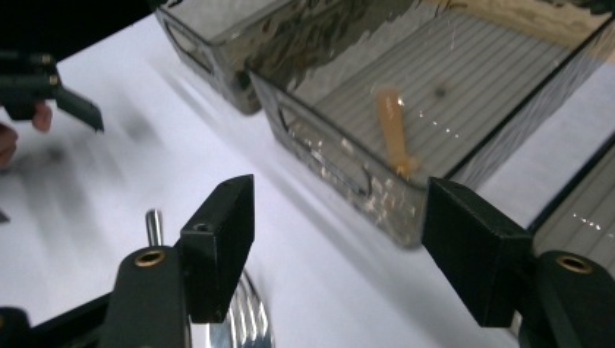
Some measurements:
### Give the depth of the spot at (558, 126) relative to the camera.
~23.4 cm

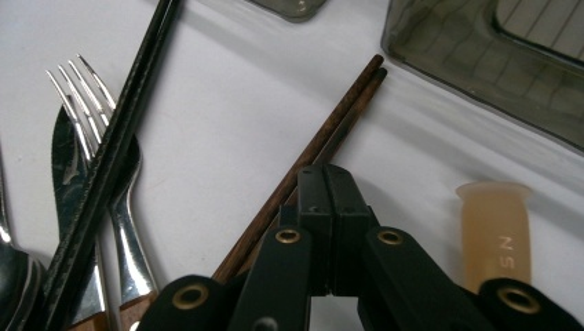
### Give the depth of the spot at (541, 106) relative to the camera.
~10.2 cm

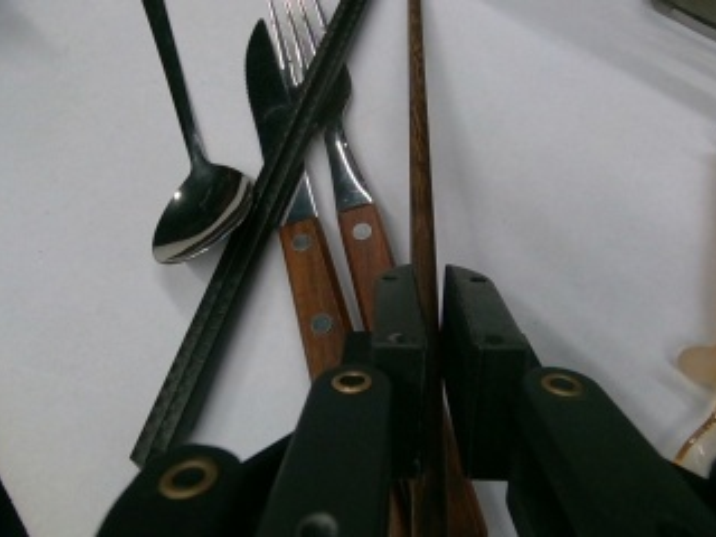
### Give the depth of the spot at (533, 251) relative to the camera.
~14.4 cm

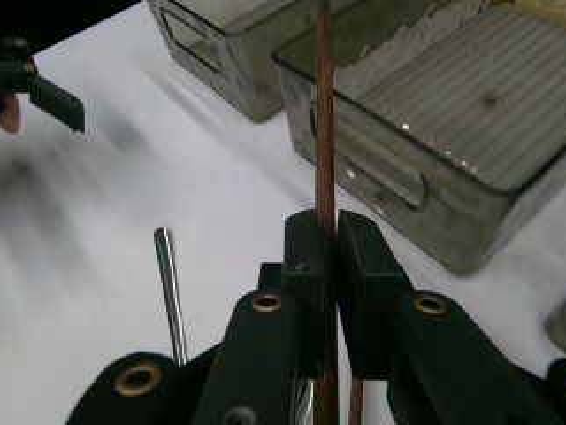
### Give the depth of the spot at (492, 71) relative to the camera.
~29.4 cm

